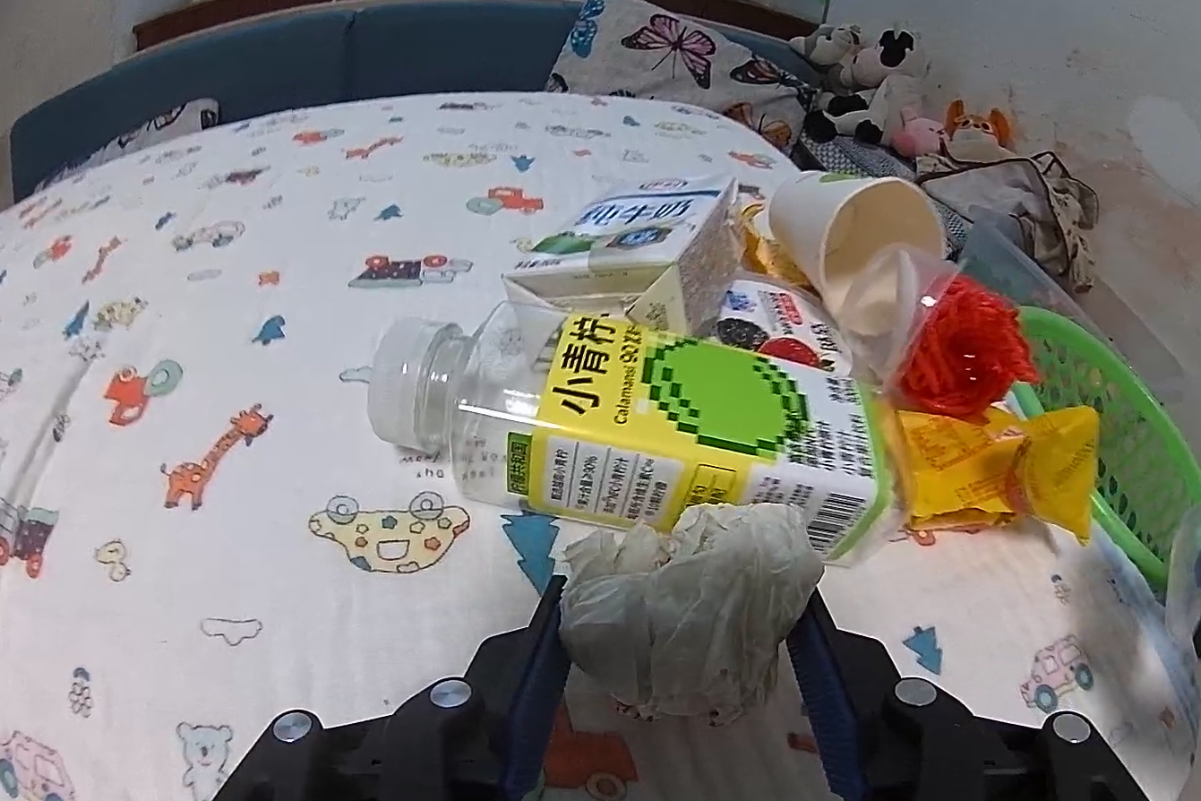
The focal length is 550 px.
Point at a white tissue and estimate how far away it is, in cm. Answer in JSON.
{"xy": [681, 619], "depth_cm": 10.2}
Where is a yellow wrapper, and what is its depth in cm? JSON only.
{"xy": [974, 474], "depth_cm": 18.7}
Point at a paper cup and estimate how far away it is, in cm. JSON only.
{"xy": [830, 219], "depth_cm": 20.7}
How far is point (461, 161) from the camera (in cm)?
31.6
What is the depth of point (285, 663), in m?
0.114
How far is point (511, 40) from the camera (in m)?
0.896
